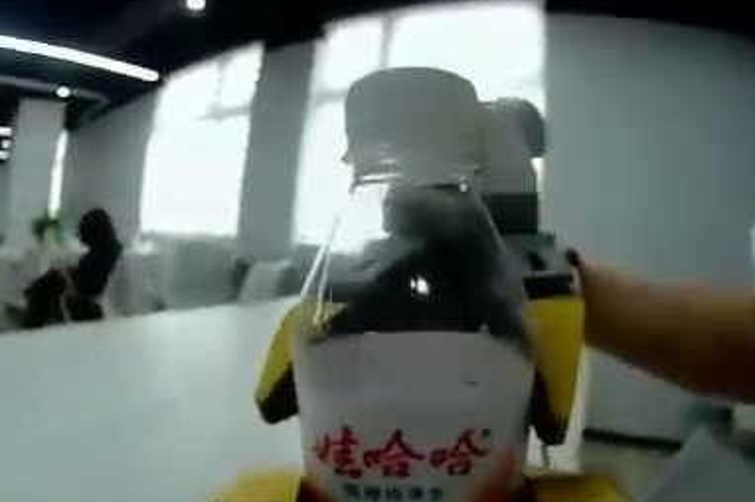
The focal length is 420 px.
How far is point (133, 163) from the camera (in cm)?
383.2
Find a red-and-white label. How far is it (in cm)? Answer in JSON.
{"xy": [410, 416], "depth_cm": 7.5}
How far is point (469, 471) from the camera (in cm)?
7.7
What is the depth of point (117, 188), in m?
3.959
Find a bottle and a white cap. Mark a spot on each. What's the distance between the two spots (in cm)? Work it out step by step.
Bottle: pixel (410, 342), depth ≈ 7.2 cm
White cap: pixel (406, 113), depth ≈ 8.3 cm
Difference in the image plane ≈ 4.6 cm
Depth difference = 8.3 - 7.2 = 1.1 cm
Straight-line distance = √(difference in the image plane² + depth difference²) = √(4.6² + 1.1²) = 4.7 cm
